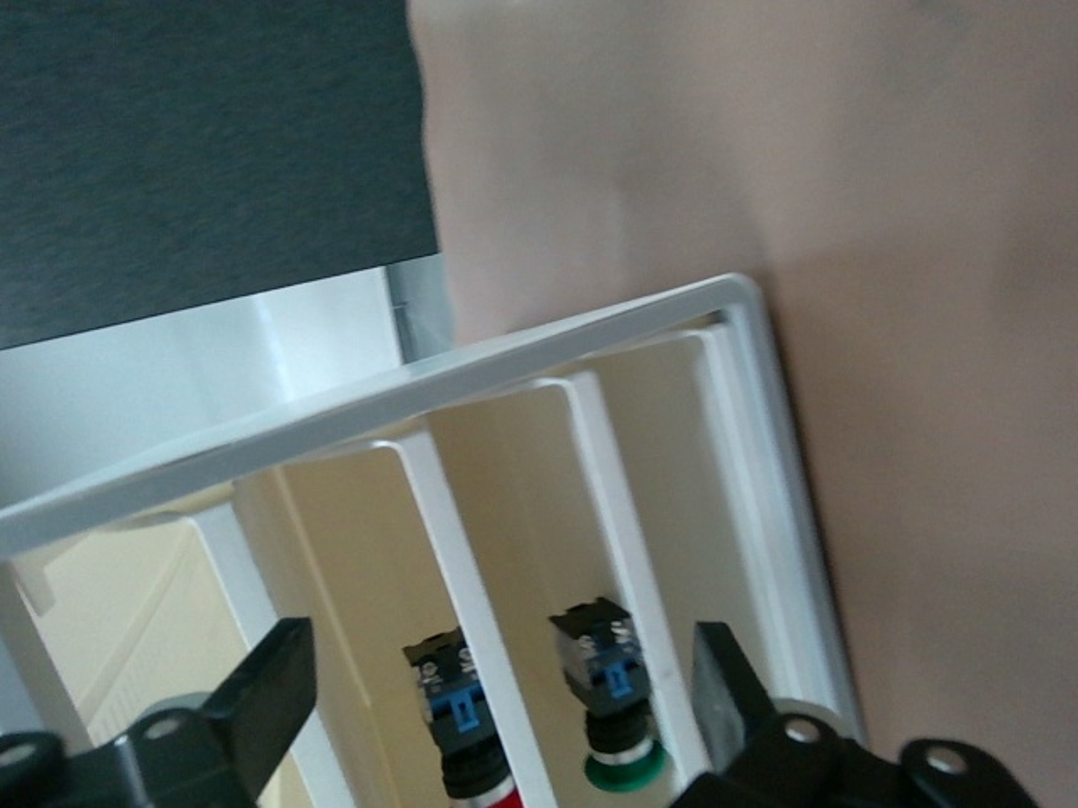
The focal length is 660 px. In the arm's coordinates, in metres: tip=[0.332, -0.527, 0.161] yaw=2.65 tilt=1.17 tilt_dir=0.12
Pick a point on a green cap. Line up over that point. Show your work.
Green cap: at (617, 773)
Spot straight below the gripper: (941, 449)
Gap right in the picture ≈ -0.019 m
Gap up in the picture ≈ -0.158 m
Picture right, in the arm's axes = (cos(yaw), sin(yaw)) = (cos(2.65), sin(2.65)) = (-0.882, 0.472)
Picture up, in the arm's axes = (-sin(yaw), cos(yaw)) = (-0.472, -0.882)
Move = gap right × picture right + gap up × picture up = -0.019 × (-0.882, 0.472) + (-0.158) × (-0.472, -0.882) = (0.091, 0.130) m
Target = tip + move = (0.332, -0.527) + (0.091, 0.130) = (0.423, -0.397) m
Distance to move = √(0.091² + 0.130²) = 0.159 m
Lined up before moving (within 0.02 m)? 0.159 ≥ 0.02, so no
